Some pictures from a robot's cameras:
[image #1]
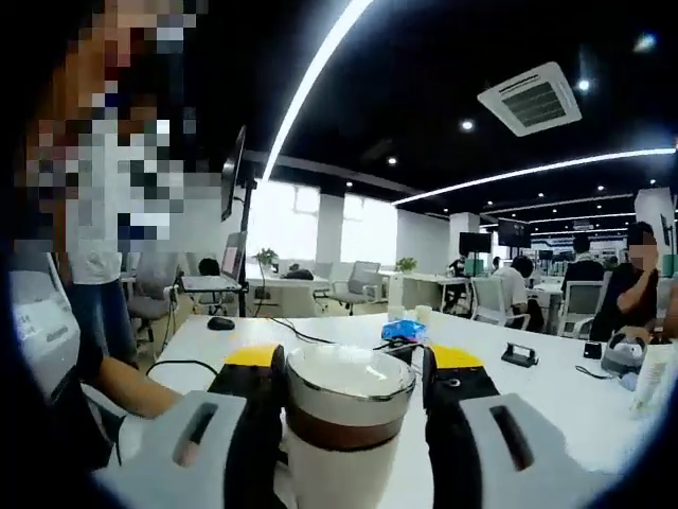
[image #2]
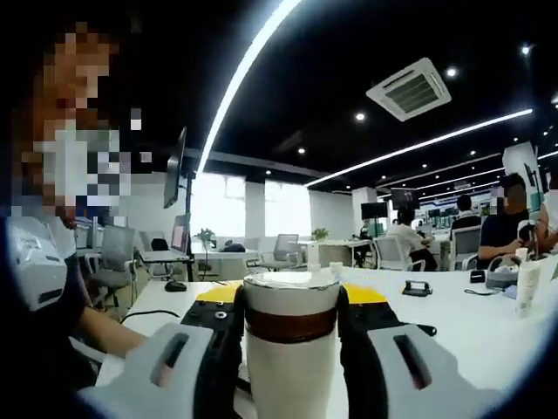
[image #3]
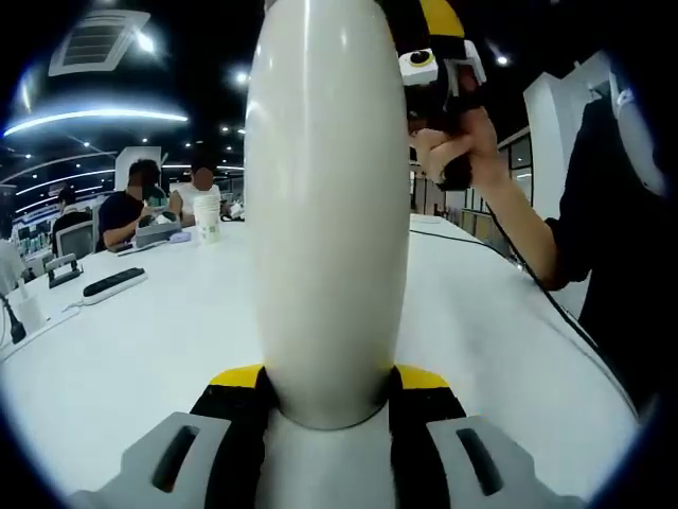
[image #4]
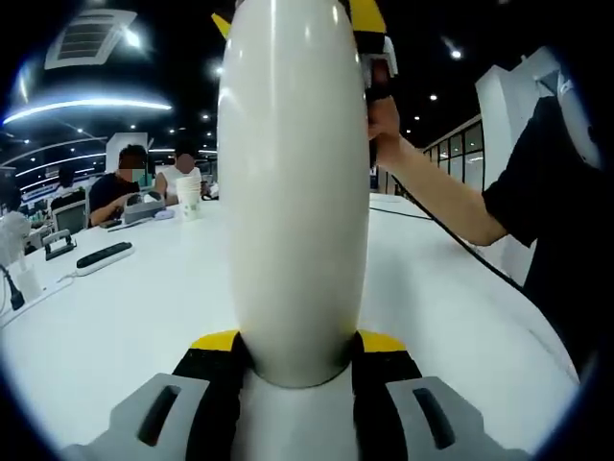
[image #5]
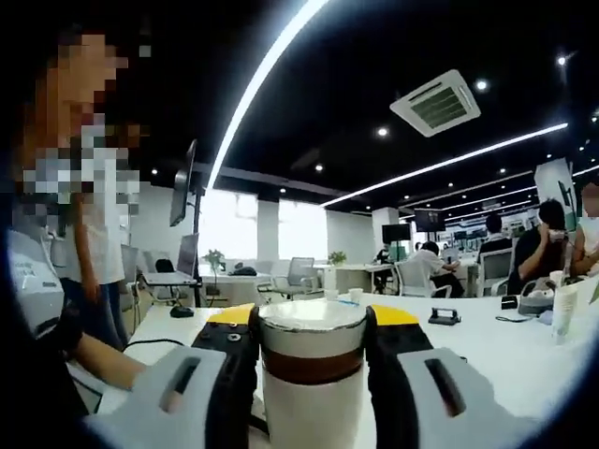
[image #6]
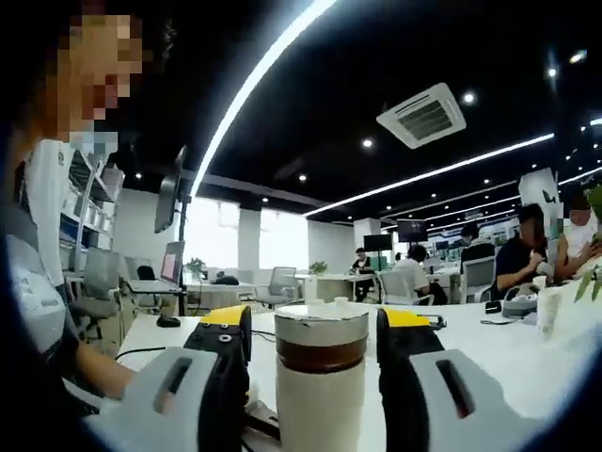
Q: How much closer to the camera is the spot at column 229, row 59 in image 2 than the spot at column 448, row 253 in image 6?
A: 317 centimetres
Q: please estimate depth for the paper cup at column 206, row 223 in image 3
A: 52 centimetres
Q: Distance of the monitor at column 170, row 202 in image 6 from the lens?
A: 71 centimetres
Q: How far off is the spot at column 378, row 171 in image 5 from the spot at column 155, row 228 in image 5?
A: 513 centimetres
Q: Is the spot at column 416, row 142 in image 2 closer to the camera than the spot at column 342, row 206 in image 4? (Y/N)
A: N
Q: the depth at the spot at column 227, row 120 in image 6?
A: 203 centimetres
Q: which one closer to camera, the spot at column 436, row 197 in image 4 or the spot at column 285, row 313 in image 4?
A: the spot at column 285, row 313 in image 4
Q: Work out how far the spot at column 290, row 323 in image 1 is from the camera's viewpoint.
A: 83 centimetres
